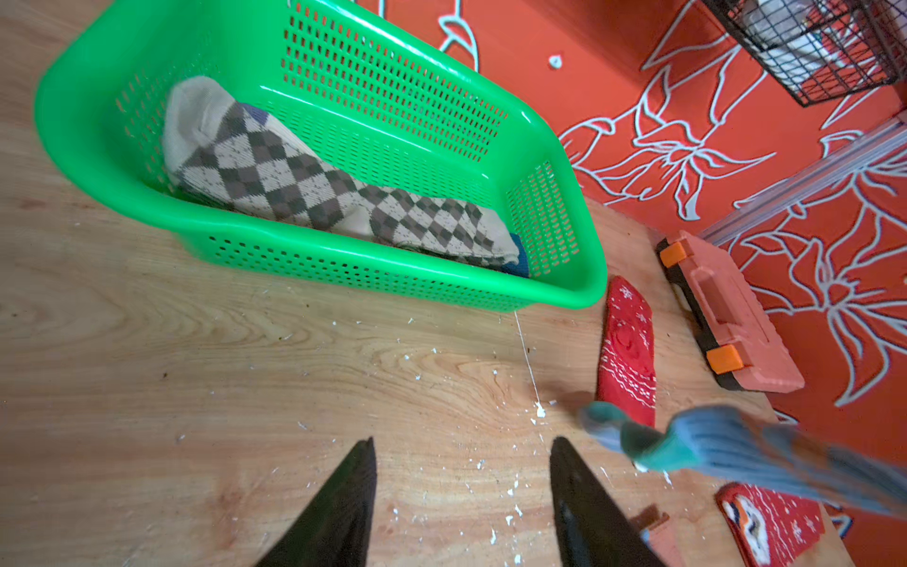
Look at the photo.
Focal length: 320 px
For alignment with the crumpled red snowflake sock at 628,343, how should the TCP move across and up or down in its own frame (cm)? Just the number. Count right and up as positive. (21.6, -17.0)
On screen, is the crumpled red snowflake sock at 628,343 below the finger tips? no
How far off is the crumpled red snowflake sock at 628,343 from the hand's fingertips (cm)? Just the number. 38.1
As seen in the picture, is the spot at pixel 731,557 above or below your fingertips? below
